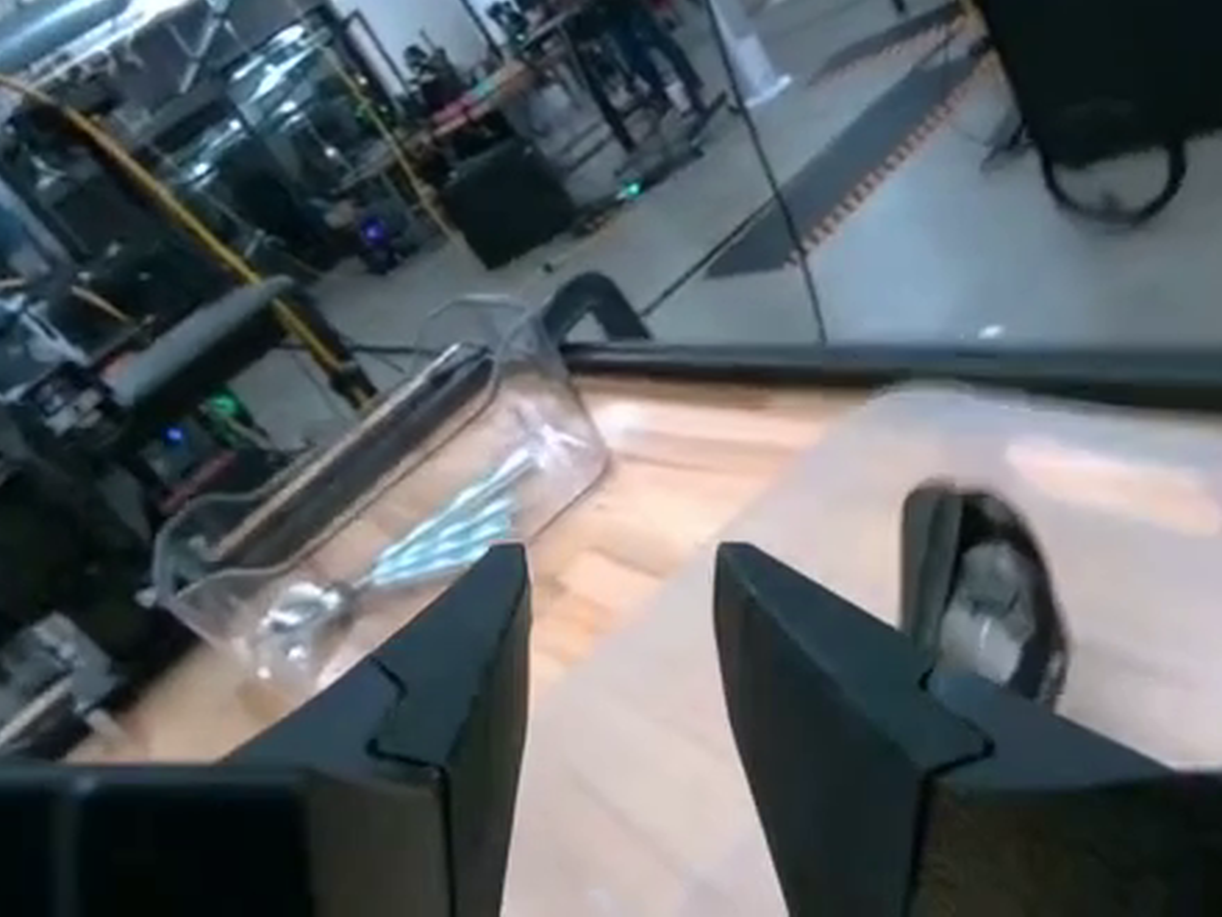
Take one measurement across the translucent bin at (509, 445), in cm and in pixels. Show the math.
Real size ≈ 33.5 cm
Edges: (206, 640), (562, 365)
Size in pixels = √((562 − 206)² + (640 − 365)²) = 450 px
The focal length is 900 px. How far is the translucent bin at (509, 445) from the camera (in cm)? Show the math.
Depth = focal length × real size / size in pixels = 900 × 33.5 / 450 = 67.0 cm
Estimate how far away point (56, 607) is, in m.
0.656
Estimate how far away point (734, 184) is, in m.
3.792
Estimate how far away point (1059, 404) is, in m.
0.354
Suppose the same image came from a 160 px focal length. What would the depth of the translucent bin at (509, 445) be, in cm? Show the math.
Depth = focal length × real size / size in pixels = 160 × 33.5 / 450 = 11.9 cm
